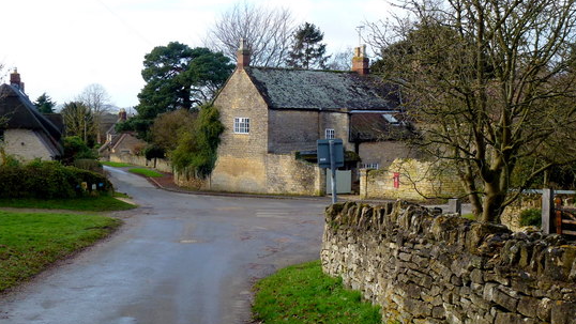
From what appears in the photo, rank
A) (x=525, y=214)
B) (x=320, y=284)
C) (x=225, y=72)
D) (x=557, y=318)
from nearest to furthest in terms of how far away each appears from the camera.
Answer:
(x=557, y=318)
(x=320, y=284)
(x=525, y=214)
(x=225, y=72)

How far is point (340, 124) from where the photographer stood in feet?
148

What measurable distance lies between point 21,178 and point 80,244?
1532cm

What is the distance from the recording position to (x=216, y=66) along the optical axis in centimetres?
6419

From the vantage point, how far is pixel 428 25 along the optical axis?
12.0 metres

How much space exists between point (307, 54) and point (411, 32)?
6598 centimetres

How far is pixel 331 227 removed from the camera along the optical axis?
1365 centimetres

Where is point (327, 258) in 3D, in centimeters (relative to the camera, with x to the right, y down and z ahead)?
(89, 220, 1391)

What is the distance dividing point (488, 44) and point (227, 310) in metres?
7.36

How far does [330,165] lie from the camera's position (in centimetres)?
1416

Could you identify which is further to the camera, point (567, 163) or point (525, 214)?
point (525, 214)

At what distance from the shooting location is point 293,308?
11.6 meters

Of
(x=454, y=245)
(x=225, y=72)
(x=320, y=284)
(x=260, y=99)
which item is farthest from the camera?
(x=225, y=72)

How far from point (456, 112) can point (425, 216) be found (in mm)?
2745

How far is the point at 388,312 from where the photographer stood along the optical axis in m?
9.51

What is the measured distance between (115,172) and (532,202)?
52730 millimetres

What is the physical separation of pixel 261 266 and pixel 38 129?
118 feet

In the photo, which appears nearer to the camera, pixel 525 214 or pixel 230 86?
pixel 525 214

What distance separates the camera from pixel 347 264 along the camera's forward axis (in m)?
12.2

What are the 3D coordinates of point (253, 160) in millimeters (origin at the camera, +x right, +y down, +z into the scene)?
(-2556, -79, 44729)

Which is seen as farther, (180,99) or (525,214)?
(180,99)

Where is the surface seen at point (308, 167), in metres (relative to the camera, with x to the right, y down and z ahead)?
(1.41, 0.36, 41.30)

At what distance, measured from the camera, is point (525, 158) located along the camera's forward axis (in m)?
14.2
